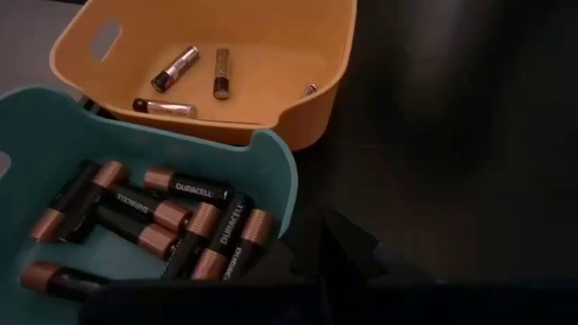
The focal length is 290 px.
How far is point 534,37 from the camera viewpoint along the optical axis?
0.699 feet

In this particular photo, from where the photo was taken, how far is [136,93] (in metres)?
0.202

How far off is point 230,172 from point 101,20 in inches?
4.76

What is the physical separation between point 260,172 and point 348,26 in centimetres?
8.5

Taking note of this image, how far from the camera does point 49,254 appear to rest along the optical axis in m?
0.160

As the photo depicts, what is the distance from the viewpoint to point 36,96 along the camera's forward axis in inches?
5.63

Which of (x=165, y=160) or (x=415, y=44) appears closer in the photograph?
(x=165, y=160)

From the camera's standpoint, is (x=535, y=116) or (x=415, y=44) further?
(x=415, y=44)

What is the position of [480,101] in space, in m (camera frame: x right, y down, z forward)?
(0.125, -0.040, 0.190)

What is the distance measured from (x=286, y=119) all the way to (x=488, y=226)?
0.120m

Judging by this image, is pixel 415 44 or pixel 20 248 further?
pixel 415 44

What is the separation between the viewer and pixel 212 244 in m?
0.145

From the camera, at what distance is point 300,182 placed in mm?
174

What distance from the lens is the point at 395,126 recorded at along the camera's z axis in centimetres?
18.7

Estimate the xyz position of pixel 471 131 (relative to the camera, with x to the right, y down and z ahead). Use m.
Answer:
(0.113, -0.019, 0.180)

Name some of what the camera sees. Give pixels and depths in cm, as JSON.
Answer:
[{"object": "teal bin", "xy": [270, 171], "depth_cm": 13.9}]

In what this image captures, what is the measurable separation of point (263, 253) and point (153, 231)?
59 millimetres

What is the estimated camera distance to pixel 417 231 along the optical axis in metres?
0.154
